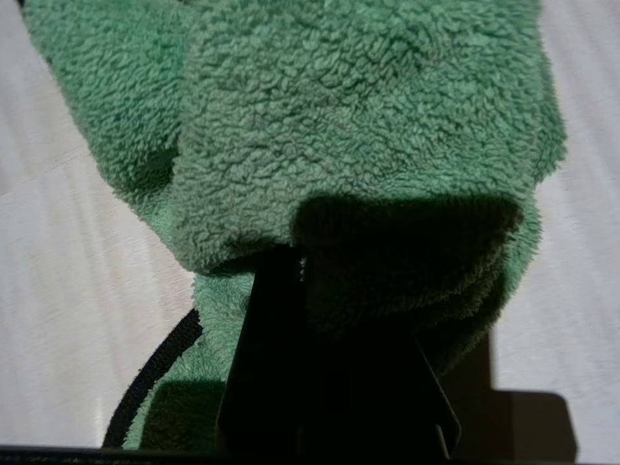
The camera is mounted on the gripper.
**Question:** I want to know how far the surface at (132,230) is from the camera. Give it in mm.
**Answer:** About 130 millimetres.

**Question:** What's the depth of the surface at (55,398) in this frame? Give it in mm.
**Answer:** Looks like 124 millimetres.

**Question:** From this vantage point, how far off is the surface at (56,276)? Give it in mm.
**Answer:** It's about 129 millimetres away.

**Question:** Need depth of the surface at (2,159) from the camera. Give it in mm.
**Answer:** The camera is 136 millimetres from the surface at (2,159).

